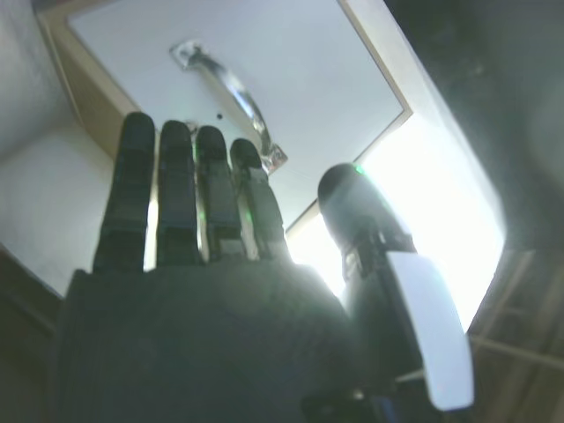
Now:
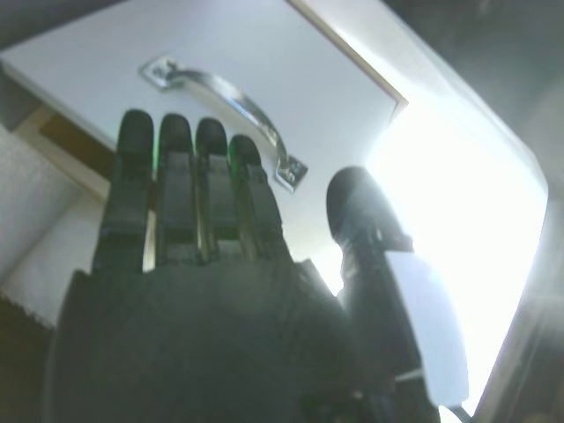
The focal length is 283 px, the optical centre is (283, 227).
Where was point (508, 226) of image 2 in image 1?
[466, 258]
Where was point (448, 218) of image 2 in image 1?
[418, 237]
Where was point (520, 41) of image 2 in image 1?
[509, 98]
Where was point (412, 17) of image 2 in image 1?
[423, 51]
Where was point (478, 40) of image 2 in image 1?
[474, 88]
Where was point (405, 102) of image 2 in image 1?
[410, 112]
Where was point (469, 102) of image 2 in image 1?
[456, 139]
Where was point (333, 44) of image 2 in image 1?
[360, 41]
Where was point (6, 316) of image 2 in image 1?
out of view
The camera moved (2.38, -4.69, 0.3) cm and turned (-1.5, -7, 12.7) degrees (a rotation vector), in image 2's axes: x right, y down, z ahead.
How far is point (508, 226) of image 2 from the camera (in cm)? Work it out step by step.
In image 1: (466, 258)
Lens distortion: too large to triangulate
Depth ≈ 60.8 cm
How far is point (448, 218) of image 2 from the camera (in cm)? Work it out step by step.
In image 1: (418, 237)
Lens distortion: small
Corrected for the turn = (418, 237) rotated by (1.5, 7, -12.7) degrees = (461, 194)
Disparity in y = 194 − 218 = -24 px
Pixels from centre = 194 − 227 = -33 px
Depth = (focal length × move down − pixels from centre × move ahead) ÷ disparity = (283 × (-4.69) − (-33) × 0.3) ÷ (-24) = (-1327.27 − (-9.9)) ÷ (-24) = -1317.37 ÷ (-24) = 54.9 cm
